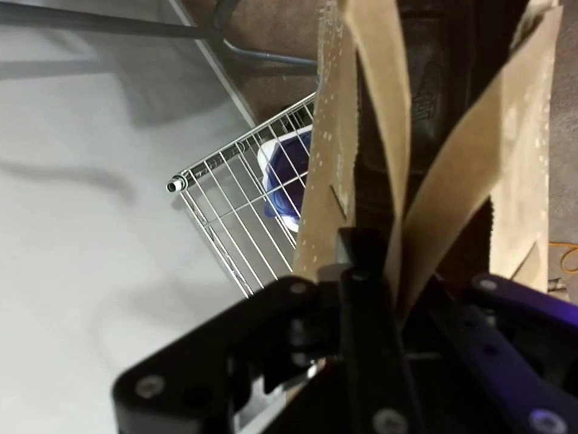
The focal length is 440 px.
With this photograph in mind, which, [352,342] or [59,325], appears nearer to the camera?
[352,342]

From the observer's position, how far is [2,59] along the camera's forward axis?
700 millimetres

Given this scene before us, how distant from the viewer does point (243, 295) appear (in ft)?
3.25

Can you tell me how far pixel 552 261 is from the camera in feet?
5.38

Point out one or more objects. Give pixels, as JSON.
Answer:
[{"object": "wire rack", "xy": [241, 207]}]

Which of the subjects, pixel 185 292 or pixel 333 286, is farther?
pixel 185 292

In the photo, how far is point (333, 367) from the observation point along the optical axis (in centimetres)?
9.5

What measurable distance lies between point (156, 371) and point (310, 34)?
158.3 cm

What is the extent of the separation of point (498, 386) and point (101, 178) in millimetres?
786

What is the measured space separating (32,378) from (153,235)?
1.139 feet

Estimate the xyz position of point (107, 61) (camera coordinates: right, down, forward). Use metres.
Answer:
(-0.400, -0.343, 0.970)

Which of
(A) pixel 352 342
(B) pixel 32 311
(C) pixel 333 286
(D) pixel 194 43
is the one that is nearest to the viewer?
(A) pixel 352 342

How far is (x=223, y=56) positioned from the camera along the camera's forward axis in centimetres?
159.4

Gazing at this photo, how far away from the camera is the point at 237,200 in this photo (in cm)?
120.0

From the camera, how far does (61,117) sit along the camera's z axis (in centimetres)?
75.6

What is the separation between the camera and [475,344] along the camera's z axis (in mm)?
92

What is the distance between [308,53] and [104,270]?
1.14 m

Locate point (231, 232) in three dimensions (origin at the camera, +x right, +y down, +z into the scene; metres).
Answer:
(-0.144, 0.039, 1.100)
